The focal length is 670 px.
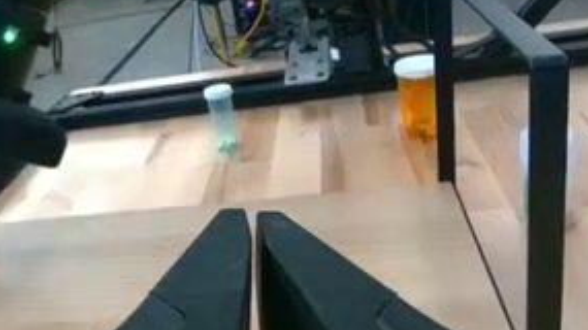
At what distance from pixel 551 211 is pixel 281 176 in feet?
0.899

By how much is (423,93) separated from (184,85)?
0.242m

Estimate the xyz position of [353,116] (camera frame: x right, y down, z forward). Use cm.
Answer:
(4.5, -3.9, 54.0)

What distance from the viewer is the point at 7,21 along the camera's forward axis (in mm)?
361

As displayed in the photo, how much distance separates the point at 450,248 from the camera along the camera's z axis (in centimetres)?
31.0

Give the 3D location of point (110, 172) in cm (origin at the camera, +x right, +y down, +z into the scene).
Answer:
(-14.5, 0.6, 51.1)

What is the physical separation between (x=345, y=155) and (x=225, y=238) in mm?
395

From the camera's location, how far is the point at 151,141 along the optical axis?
1.817 feet

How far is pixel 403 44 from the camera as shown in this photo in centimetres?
66.8

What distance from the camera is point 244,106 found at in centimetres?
59.3

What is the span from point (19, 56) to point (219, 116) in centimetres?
19.0

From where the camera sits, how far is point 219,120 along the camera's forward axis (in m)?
0.529

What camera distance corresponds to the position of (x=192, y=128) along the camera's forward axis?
1.855ft

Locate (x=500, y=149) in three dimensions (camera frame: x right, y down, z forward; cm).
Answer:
(13.0, -1.1, 45.5)

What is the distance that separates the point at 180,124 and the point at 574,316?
0.355m

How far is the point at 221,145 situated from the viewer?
0.525 metres

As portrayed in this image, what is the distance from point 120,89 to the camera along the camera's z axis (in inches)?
25.53
